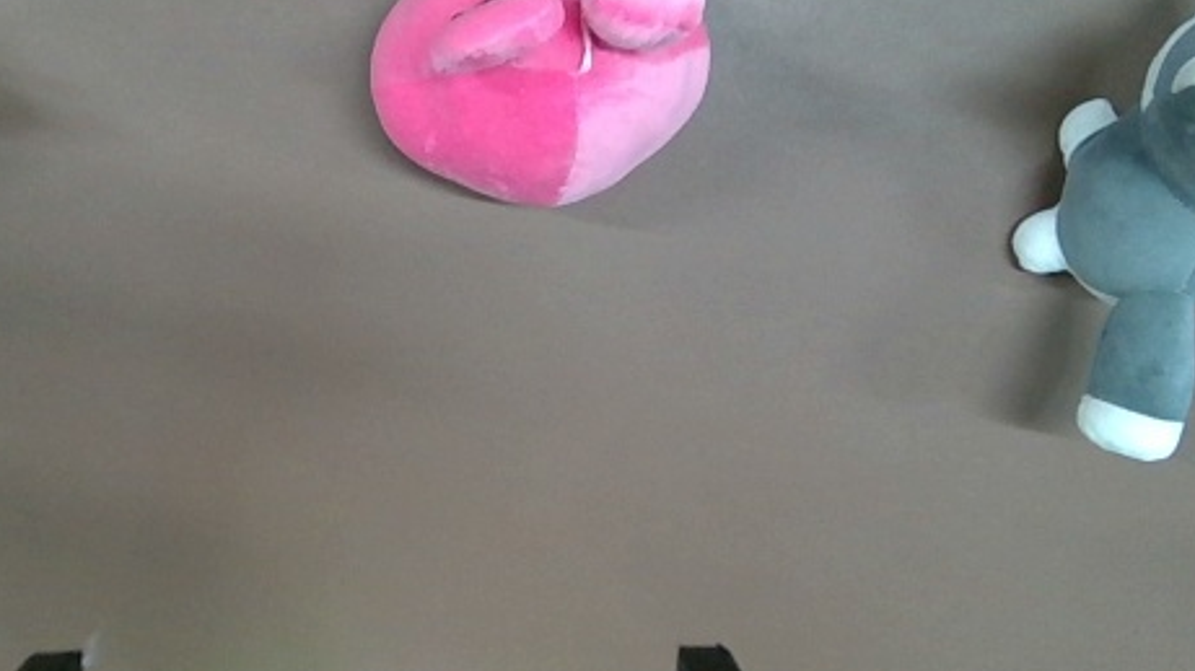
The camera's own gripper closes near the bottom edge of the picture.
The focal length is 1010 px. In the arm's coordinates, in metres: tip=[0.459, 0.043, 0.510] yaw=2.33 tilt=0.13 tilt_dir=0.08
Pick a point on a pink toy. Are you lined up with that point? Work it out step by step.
Pink toy: pixel (543, 60)
Where the gripper would land: (489, 221)
Gap right in the picture ≈ 0.032 m
Gap up in the picture ≈ 0.101 m
Picture right, in the arm's axes = (cos(yaw), sin(yaw)) = (cos(2.33), sin(2.33)) = (-0.688, 0.725)
Picture up, in the arm's axes = (-sin(yaw), cos(yaw)) = (-0.725, -0.688)
Move = gap right × picture right + gap up × picture up = 0.032 × (-0.688, 0.725) + 0.101 × (-0.725, -0.688) = (-0.095, -0.046) m
Goal = tip + move = (0.459, 0.043) + (-0.095, -0.046) = (0.364, -0.003) m
Length of the move = √((-0.095)² + (-0.046)²) = 0.106 m
Lined up (within 0.02 m)? 0.106 ≥ 0.02, so no
